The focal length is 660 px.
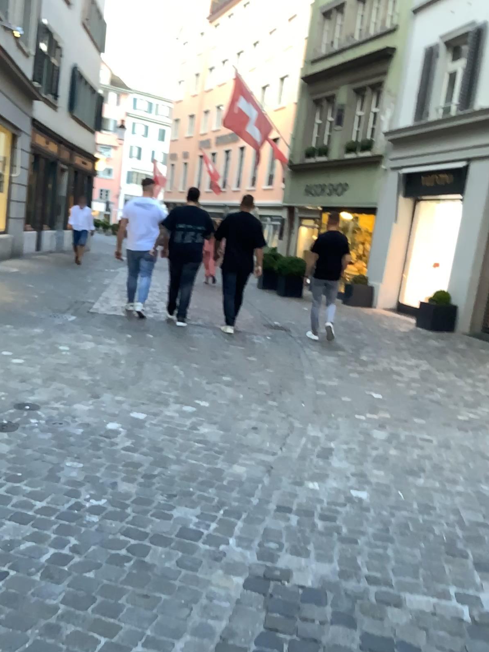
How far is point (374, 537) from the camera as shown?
9.73 feet

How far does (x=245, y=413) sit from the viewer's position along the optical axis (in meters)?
4.78

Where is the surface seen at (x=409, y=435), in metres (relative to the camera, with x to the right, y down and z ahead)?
(1.18, 0.78, 4.72)

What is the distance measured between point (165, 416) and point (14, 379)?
1.14 meters

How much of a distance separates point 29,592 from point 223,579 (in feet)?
2.28

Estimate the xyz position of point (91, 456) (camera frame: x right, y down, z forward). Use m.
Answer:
(-0.80, 0.68, 3.43)

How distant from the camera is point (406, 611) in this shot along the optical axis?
7.76 ft

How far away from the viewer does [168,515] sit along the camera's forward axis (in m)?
2.91

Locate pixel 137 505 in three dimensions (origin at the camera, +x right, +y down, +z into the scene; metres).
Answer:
(-0.48, 0.81, 2.95)

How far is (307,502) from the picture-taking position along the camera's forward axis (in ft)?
10.7

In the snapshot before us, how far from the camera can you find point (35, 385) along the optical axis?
457cm

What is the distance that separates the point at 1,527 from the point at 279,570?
1089 millimetres

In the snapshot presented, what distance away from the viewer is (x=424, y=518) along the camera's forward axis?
324 centimetres

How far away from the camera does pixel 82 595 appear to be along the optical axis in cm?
219

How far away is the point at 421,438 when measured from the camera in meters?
4.68
